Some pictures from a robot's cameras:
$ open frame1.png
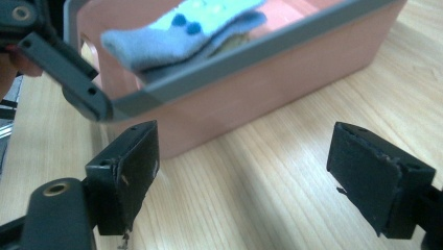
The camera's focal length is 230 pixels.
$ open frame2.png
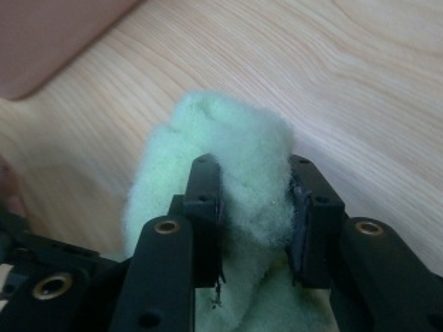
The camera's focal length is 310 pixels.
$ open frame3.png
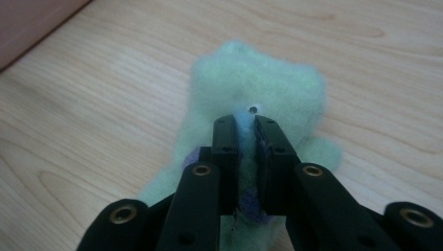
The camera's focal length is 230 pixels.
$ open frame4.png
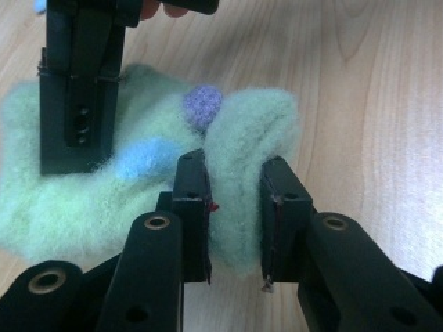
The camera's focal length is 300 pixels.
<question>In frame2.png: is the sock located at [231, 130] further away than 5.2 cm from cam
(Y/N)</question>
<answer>Y.</answer>
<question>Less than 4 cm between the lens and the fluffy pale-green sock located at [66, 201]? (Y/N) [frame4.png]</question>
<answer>N.</answer>
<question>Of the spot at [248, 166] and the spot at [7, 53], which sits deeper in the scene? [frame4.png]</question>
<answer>spot at [7, 53]</answer>
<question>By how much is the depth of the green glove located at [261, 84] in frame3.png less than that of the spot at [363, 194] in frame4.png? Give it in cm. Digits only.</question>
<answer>3.4</answer>
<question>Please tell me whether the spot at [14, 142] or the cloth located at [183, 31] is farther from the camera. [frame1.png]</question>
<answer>spot at [14, 142]</answer>
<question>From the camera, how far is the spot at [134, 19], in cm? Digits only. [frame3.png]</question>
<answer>20.2</answer>
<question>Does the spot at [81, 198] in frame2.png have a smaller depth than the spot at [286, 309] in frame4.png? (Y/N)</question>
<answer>N.</answer>
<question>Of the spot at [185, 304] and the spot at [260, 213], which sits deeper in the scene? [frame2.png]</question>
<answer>spot at [260, 213]</answer>
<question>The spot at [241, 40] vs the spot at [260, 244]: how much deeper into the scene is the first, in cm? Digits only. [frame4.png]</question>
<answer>9.4</answer>
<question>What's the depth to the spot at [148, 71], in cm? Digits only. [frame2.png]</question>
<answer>20.4</answer>
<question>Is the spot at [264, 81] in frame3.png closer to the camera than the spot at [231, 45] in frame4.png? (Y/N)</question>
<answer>Y.</answer>
